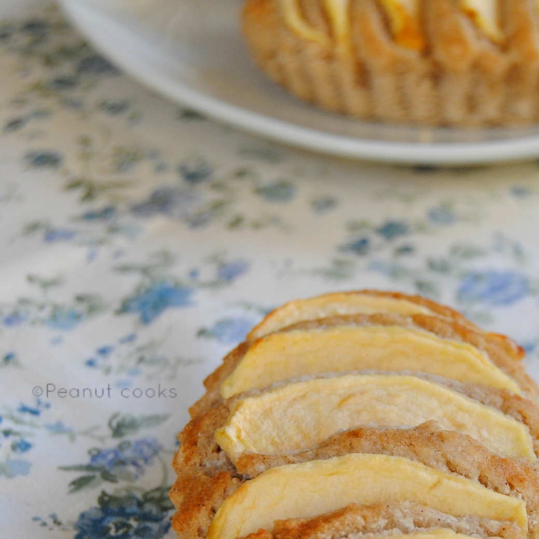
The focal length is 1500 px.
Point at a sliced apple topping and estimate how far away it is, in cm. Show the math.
Position in the image: (362, 409)
Endpoints: (230, 415), (527, 429)
Span in the image = sqrt((527 - 230)**2 + (429 - 415)**2) = 297 px
Actual span ~ 5.4 cm
Distance from the camera = focal length * actual span / span in the image = 1500 * 5.4 / 297 = 27.3 cm
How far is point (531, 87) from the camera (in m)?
0.390
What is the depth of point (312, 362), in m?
0.284
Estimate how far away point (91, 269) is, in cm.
36.6
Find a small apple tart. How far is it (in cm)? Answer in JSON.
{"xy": [452, 38], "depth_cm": 37.7}
